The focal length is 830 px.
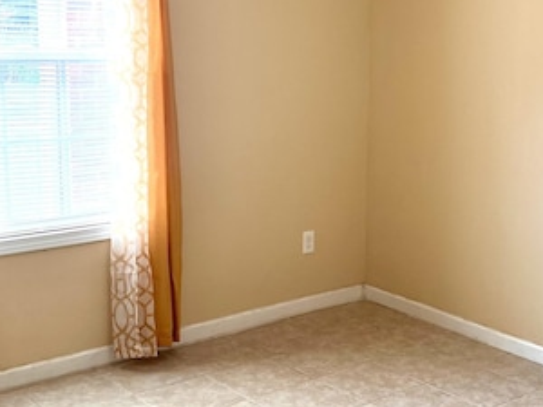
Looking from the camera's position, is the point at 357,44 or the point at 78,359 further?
the point at 357,44

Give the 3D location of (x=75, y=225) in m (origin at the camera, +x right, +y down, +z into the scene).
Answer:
(-0.82, 0.09, 3.53)

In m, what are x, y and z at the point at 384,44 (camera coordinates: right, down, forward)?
(0.60, -0.84, 4.29)

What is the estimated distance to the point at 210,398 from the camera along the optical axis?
3351 millimetres

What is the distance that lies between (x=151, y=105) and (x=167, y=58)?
0.21 m

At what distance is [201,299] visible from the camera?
157 inches

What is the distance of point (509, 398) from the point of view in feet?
10.9

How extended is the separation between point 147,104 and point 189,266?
0.82 m

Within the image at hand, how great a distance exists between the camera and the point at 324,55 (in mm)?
4199

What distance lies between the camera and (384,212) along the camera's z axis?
14.6ft

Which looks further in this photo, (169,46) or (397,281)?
(397,281)

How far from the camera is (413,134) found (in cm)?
420

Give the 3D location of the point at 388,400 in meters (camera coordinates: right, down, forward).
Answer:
(0.47, 0.79, 3.31)

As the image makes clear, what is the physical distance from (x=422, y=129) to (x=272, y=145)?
0.77m

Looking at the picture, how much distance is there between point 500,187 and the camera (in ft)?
12.4

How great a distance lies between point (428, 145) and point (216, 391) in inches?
63.8

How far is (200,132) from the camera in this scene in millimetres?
3834

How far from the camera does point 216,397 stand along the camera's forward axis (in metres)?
3.37

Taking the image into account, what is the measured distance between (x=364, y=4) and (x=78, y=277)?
2.02 meters

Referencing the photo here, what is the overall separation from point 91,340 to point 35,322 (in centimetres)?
27
